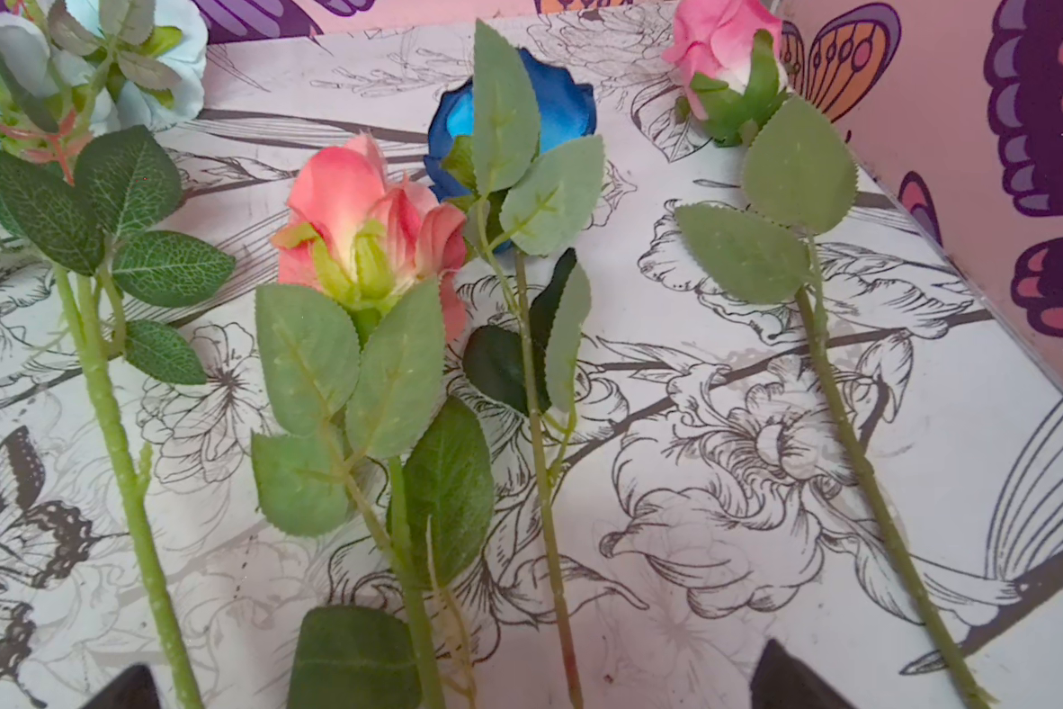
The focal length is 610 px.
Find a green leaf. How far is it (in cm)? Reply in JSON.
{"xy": [351, 682], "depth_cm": 14.9}
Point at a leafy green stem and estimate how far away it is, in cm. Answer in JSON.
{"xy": [153, 565], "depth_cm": 16.2}
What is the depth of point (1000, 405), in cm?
20.9
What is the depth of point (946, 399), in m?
0.21
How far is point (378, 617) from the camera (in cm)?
16.6
